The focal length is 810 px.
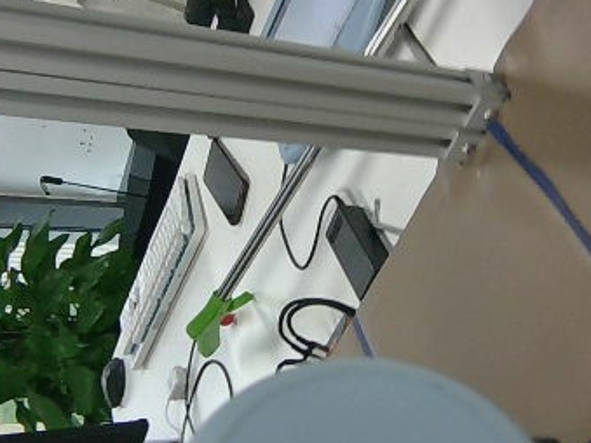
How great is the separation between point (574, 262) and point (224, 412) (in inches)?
16.48

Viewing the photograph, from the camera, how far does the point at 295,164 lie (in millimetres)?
954

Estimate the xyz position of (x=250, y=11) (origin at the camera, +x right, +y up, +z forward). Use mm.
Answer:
(-67, 308, 1177)

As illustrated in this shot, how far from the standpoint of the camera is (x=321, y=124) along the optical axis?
0.523 metres

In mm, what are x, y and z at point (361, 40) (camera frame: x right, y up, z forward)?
(68, 185, 826)

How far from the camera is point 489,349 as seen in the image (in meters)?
0.576

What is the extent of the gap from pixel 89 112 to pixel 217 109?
0.075 m

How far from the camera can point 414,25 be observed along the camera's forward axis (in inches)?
31.58

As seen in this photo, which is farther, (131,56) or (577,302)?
(577,302)

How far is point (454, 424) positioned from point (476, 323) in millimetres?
476

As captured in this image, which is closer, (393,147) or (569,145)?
(569,145)

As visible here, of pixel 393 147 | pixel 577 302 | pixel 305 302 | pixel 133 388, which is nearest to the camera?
pixel 577 302

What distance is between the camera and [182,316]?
1375 millimetres

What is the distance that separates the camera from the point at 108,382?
167.1 cm

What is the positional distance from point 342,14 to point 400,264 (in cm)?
32.4

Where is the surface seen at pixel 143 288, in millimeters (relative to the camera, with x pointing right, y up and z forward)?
(-278, -122, 1489)

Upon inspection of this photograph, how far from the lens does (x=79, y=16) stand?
436 millimetres

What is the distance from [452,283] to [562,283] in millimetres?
111

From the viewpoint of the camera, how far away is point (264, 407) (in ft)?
0.425

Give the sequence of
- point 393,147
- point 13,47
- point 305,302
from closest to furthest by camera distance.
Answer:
1. point 13,47
2. point 393,147
3. point 305,302

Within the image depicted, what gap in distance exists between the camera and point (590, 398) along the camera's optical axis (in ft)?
1.614

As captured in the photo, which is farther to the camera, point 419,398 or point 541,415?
point 541,415

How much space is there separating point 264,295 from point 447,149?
21.66 inches
